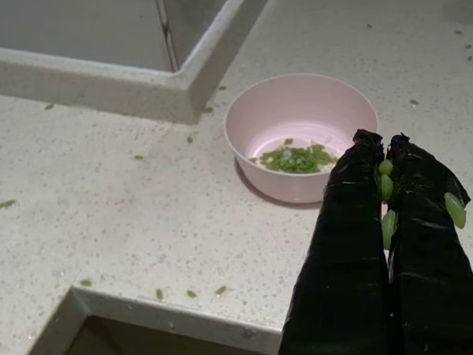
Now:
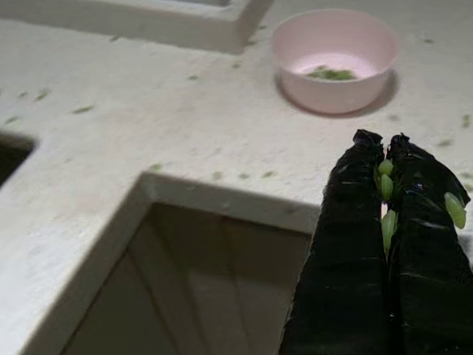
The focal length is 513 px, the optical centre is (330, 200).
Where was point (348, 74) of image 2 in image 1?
[318, 153]
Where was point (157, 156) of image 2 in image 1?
[88, 267]
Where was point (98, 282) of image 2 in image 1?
out of view
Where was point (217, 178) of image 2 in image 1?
[160, 297]
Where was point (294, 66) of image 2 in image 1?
[255, 144]
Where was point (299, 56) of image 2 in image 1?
[262, 130]
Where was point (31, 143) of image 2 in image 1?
out of view
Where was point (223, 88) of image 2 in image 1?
[173, 170]
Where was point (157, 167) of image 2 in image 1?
[87, 283]
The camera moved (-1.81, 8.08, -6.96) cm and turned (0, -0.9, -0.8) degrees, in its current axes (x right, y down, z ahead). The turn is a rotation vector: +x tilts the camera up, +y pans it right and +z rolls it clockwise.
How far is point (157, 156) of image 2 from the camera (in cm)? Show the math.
Match in image 1: (88, 267)
Lens distortion: small
Corrected for the turn = (88, 267) rotated by (0, 0.9, 0.8) degrees = (97, 263)
Disparity in y = 263 - 156 = 107 px
Pixels from centre = 263 - 200 = 63 px
Depth = (focal length * move down - pixels from centre * move ahead) / disparity = (513 * 8.08 - 63 * (-6.96)) / 107 = (4145.04 - (-438.48)) / 107 = 4583.52 / 107 = 42.8 cm
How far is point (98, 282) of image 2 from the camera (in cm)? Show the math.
Match in image 1: out of view, so can't triangulate
Estimated depth ~ 38.3 cm
